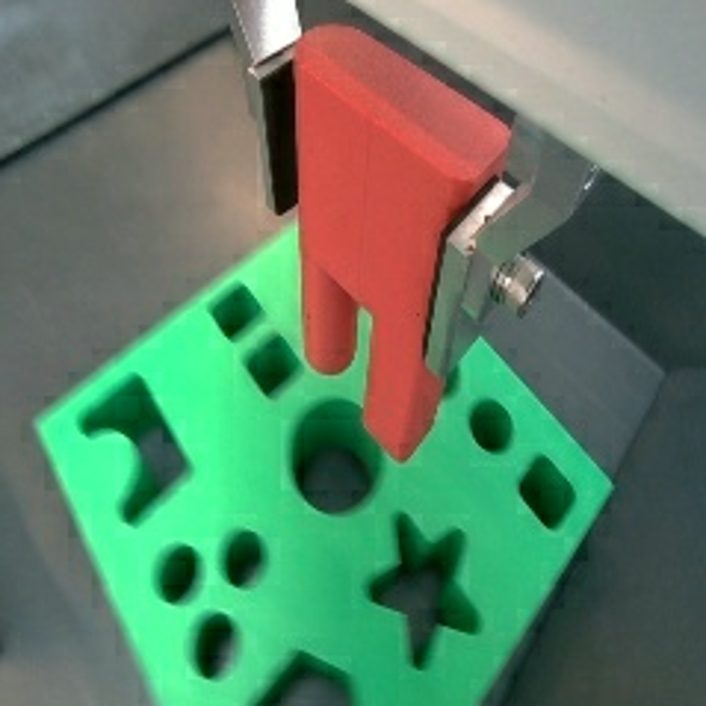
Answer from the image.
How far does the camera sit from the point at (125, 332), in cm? About 33.6 cm.
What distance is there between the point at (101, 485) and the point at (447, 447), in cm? About 18.7 cm.
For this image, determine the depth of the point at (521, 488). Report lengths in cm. About 28.8 cm.
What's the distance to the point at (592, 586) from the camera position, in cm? About 26.6 cm.
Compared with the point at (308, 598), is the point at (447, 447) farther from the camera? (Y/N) Y.
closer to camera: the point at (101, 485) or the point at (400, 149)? The point at (400, 149).
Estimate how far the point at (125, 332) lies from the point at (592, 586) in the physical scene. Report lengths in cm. About 33.3 cm.
